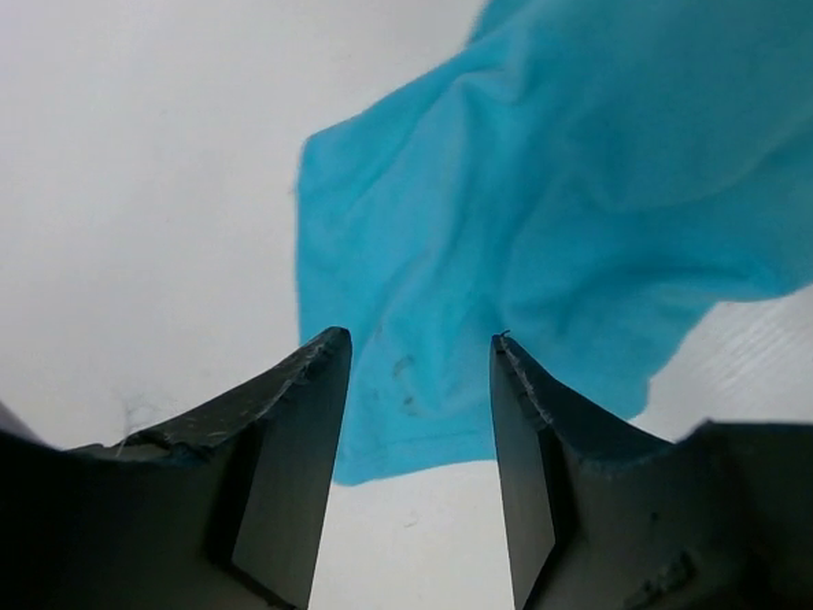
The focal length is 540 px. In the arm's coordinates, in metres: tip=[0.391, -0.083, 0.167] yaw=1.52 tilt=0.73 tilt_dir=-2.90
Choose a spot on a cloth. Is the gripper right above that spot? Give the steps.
Cloth: at (640, 150)
Where the gripper would land: (499, 266)
Offset right in the image ≈ 0.068 m
Offset up in the image ≈ 0.061 m
Image right, in the arm's axes = (cos(yaw), sin(yaw)) = (cos(1.52), sin(1.52)) = (0.051, 0.999)
Image up, in the arm's axes = (-sin(yaw), cos(yaw)) = (-0.999, 0.051)
Move = offset right × image right + offset up × image up = 0.068 × (0.051, 0.999) + 0.061 × (-0.999, 0.051) = (-0.057, 0.071) m
Goal = tip + move = (0.391, -0.083) + (-0.057, 0.071) = (0.334, -0.012) m
Distance to move = √((-0.057)² + 0.071²) = 0.091 m
Lined up (within 0.02 m)? 0.091 ≥ 0.02, so no
